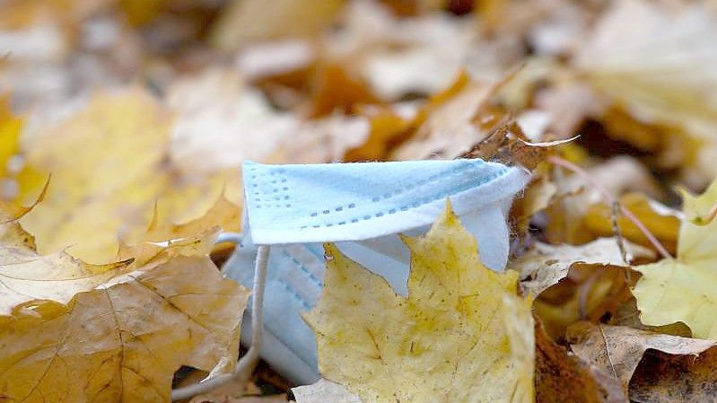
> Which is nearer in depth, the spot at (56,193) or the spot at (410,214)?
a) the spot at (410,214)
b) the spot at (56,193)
a)
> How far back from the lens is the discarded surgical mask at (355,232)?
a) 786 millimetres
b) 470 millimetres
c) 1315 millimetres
b)
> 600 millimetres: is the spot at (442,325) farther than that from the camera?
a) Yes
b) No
b)
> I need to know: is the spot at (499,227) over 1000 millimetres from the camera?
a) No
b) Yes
a)
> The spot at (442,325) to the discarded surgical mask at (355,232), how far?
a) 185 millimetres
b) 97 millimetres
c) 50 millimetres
c)
